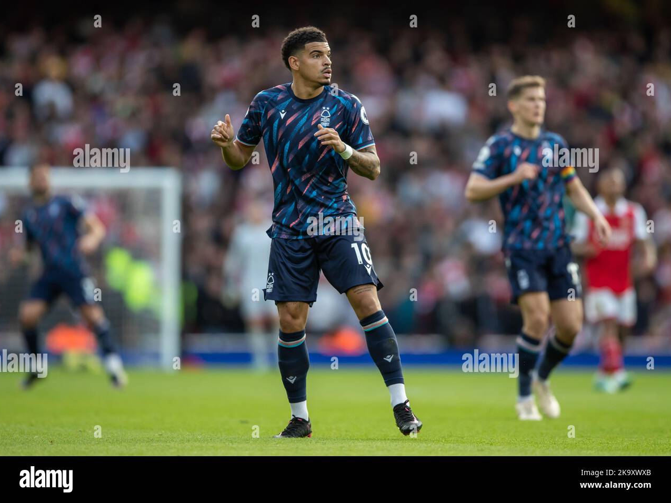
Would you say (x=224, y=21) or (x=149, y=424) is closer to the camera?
(x=149, y=424)

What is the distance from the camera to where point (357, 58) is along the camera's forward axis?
23.4 m

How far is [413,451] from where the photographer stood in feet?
19.4

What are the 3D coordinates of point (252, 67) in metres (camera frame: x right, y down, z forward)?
(-1.89, -4.22, 23.22)

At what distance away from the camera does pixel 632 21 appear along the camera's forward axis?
79.3ft

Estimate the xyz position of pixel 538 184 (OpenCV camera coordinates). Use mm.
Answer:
(1788, -586, 8930)

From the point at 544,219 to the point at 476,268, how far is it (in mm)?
10340

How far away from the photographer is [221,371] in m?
17.1

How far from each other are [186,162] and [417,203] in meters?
5.06

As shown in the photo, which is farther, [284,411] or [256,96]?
[284,411]

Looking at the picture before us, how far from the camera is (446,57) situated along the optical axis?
24.0 m

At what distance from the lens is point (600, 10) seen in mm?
24564

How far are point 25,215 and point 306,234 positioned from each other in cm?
667

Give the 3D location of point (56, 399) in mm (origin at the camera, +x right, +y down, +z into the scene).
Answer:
(-3062, 1618, 11116)

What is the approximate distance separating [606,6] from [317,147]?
748 inches

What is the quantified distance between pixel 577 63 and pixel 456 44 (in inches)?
122

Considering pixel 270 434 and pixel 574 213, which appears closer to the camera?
pixel 270 434

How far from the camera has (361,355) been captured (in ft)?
61.0

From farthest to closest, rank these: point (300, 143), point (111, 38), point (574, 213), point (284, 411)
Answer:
point (111, 38)
point (574, 213)
point (284, 411)
point (300, 143)

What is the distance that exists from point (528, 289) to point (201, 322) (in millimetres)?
11121

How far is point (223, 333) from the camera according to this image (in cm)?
1902

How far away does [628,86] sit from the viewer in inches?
880

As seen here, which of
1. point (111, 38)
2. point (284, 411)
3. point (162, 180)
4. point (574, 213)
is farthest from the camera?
point (111, 38)
